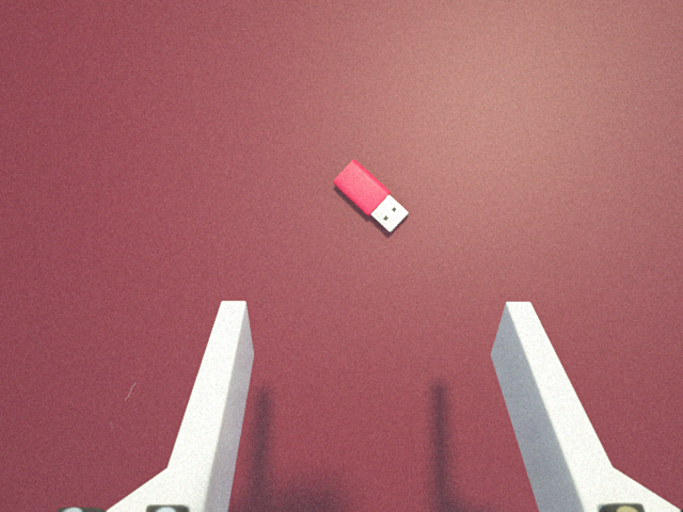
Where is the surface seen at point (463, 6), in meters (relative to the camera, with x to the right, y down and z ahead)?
(0.054, -0.111, 0.222)

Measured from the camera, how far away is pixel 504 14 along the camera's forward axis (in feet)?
0.719

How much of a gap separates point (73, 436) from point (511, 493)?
208 mm

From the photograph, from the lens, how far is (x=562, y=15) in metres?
0.215

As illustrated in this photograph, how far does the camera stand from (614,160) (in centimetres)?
21.1

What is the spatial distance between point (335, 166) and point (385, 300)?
2.56 inches

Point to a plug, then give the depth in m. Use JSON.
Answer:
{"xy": [370, 195], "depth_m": 0.218}

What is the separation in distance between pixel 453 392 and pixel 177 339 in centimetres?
13.1

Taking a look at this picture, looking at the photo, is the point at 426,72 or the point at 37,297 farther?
the point at 37,297

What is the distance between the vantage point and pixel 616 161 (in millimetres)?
211

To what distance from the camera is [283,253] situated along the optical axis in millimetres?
232

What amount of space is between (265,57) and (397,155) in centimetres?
7.9

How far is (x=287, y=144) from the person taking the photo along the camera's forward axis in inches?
9.17

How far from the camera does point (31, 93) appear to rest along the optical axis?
10.01 inches

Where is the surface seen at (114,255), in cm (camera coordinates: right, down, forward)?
(-11.1, 0.0, 24.5)

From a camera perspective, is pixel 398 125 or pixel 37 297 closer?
pixel 398 125

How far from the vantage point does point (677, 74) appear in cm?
20.8
